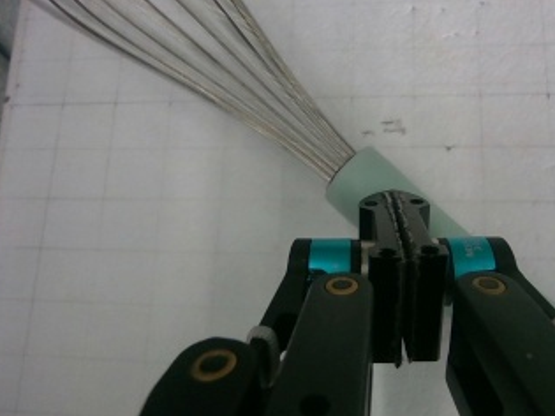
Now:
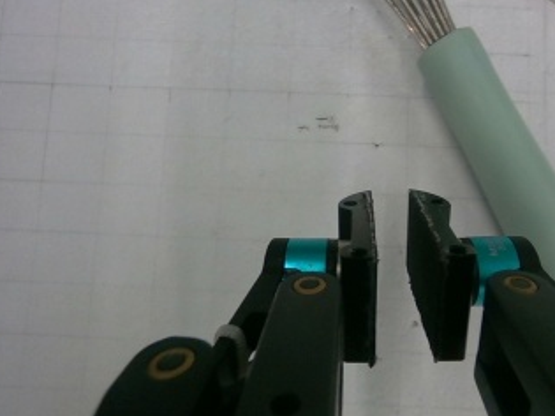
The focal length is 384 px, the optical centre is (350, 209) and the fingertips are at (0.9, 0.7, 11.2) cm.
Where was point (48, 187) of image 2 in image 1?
[109, 205]
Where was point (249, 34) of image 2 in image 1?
[307, 41]
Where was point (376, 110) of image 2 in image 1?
[445, 110]
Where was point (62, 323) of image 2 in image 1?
[121, 346]
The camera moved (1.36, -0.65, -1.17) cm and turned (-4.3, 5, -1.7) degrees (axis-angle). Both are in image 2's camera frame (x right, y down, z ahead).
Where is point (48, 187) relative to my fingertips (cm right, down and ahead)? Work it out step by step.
In image 1: (109, 205)
Lens distortion: small
Corrected for the turn = (109, 205) rotated by (4.3, -5, 1.7) degrees = (59, 167)
Disparity in y = 167 − 187 = -20 px
Pixels from centre = 167 − 209 = -42 px
Depth = (focal length × move down − pixels from centre × move ahead) / disparity = (384 × (-0.65) − (-42) × (-1.17)) / (-20) = (-249.6 − 49.14) / (-20) = -298.74 / (-20) = 14.9 cm
Right of the camera = (x − centre x) × depth / focal length = (48 − 350) × 14.9 / 384 = -11.7 cm
Down from the camera = (y − centre y) × depth / focal length = (187 − 209) × 14.9 / 384 = -0.9 cm
From the fingertips = (right, down, depth) − fingertips = (-11.7, -0.9, 14.9) − (0.9, 0.7, 11.2) = (-12.6, -1.6, 3.7) cm
Would the fingertips close on that exact spot? no
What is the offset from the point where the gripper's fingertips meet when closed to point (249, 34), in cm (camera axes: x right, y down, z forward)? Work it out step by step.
In image 1: (307, 41)
Lens distortion: small
Corrected for the turn = (307, 41) rotated by (4.3, -5, 1.7) degrees = (276, 1)
Disparity in y = 1 − 34 = -33 px
Pixels from centre = 1 − 209 = -208 px
Depth = (focal length × move down − pixels from centre × move ahead) / disparity = (384 × (-0.65) − (-208) × (-1.17)) / (-33) = (-249.6 − 243.36) / (-33) = -492.96 / (-33) = 14.9 cm
Right of the camera = (x − centre x) × depth / focal length = (249 − 350) × 14.9 / 384 = -3.9 cm
Down from the camera = (y − centre y) × depth / focal length = (34 − 209) × 14.9 / 384 = -6.8 cm
From the fingertips = (right, down, depth) − fingertips = (-3.9, -6.8, 14.9) − (0.9, 0.7, 11.2) = (-4.8, -7.5, 3.7) cm
Would the fingertips close on that exact spot? no
